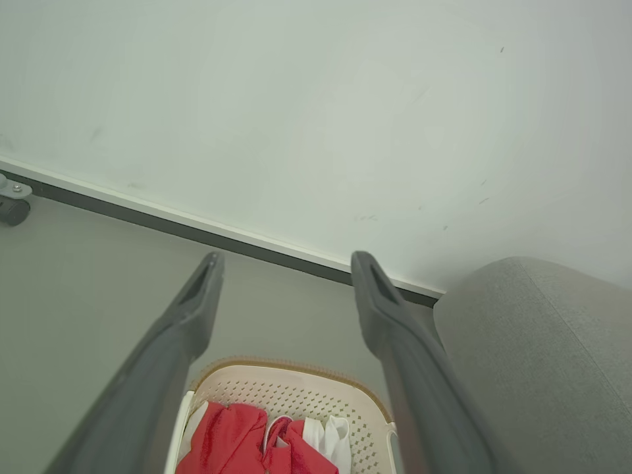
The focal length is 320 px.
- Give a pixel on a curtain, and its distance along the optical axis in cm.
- Not in view.
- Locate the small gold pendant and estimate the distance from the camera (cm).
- Small gold pendant not visible.
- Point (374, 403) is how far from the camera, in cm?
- Approx. 47.2 centimeters.
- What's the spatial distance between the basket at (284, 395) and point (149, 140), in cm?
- Approx. 50.9 centimeters.
